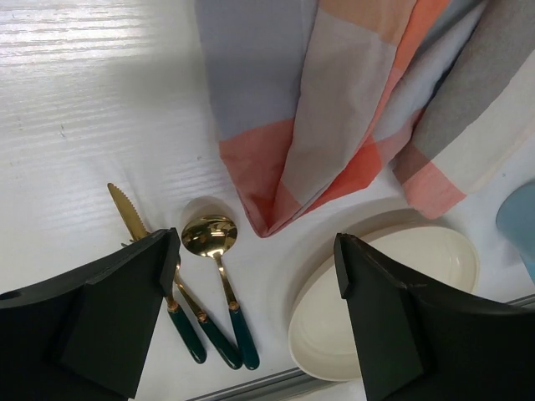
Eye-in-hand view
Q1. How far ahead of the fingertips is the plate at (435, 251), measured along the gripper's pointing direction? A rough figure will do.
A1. Roughly 3 inches

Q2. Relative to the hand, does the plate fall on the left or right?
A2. Right

